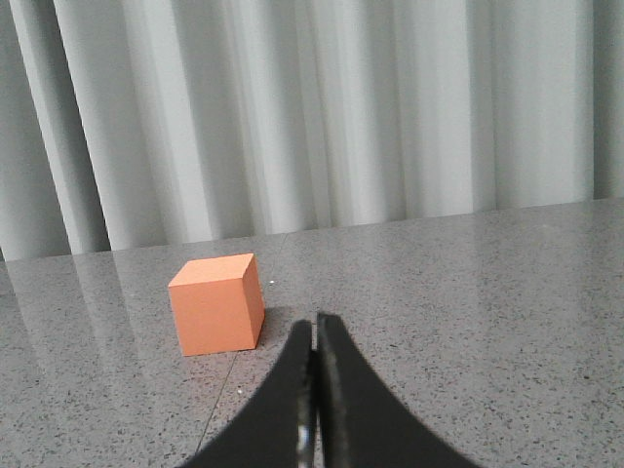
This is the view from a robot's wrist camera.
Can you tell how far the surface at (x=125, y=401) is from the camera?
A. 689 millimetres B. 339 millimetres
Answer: B. 339 millimetres
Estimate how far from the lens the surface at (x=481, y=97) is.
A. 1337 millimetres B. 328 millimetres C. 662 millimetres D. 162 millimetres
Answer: C. 662 millimetres
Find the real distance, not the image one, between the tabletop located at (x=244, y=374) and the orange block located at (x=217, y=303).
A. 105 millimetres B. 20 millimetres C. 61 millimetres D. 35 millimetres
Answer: C. 61 millimetres
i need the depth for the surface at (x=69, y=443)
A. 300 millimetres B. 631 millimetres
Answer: A. 300 millimetres
